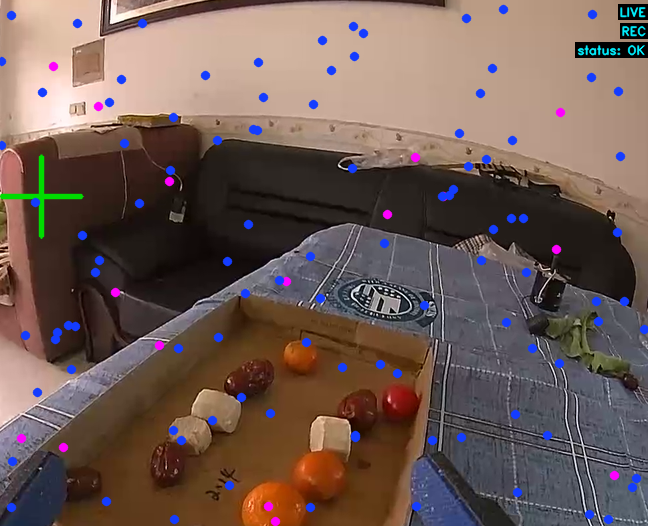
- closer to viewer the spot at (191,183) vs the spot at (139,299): The spot at (139,299)
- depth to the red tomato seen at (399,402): 31.1 centimetres
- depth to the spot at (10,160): 108.8 centimetres
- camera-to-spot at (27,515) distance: 5.9 centimetres
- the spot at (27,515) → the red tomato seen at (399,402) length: 28.7 centimetres
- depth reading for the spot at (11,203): 115.2 centimetres
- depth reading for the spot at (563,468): 28.5 centimetres
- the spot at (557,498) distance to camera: 25.2 centimetres
